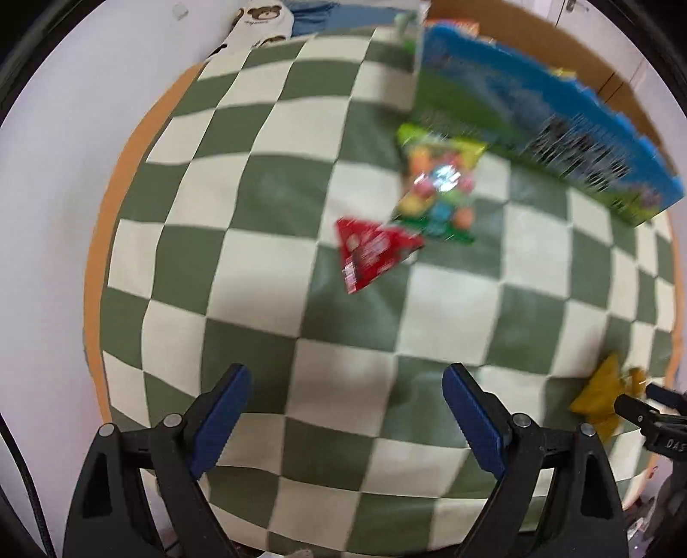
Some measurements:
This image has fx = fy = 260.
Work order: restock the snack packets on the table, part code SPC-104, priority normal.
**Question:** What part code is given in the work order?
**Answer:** The part code is SPC-104.

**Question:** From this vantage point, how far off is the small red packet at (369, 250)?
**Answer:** about 7.7 in

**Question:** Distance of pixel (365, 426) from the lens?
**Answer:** about 7.7 in

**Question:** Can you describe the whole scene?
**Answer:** A table covered with a green and cream checked cloth is seen from above, with a pair of black gripper fingers with blue pads in the foreground. A red packet and a clear packet of colourful round pieces lie near the middle, and a colourful open box stands at the top right. Something yellow lies near the right edge beside part of another black device.

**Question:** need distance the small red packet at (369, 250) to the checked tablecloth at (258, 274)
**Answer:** about 3.5 in

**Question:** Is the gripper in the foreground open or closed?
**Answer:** Open

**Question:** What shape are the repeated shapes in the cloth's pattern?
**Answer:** Squares

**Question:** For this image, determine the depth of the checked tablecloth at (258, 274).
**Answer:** about 7.9 in

